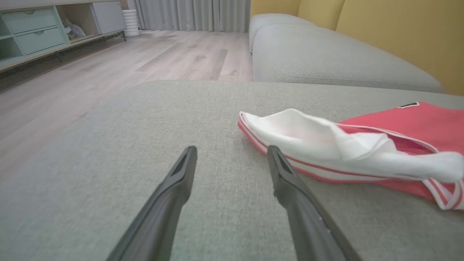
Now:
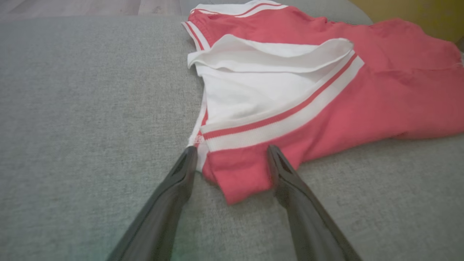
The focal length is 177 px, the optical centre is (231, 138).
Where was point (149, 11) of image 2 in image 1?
[227, 75]
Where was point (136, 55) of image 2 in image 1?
[232, 106]
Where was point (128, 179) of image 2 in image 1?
[227, 165]
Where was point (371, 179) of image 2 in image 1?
[386, 194]
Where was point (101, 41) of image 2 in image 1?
[212, 97]
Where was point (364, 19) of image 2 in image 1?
[425, 82]
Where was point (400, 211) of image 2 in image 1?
[409, 219]
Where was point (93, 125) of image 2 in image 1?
[210, 138]
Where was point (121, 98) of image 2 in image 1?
[224, 128]
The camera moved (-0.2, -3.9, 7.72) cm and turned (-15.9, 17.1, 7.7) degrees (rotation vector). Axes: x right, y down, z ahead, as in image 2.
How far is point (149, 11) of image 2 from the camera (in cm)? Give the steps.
In image 1: (227, 75)
Lens distortion: too large to triangulate
Estimated depth ≈ 110.1 cm
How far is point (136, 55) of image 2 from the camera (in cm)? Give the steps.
In image 1: (232, 106)
Lens distortion: small
With the camera's turn undone = (232, 106) rotated by (15.9, -17.1, -7.7) degrees = (166, 52)
Disparity in x = 166 - 136 = 30 px
Pixels from centre = 166 - 231 = -65 px
Depth = (focal length · move right - pixels from centre · move ahead) / disparity = (177 · (-0.2) - (-65) · 7.72) / 30 = (-35.4 - (-501.8)) / 30 = 466.4 / 30 = 15.5 cm
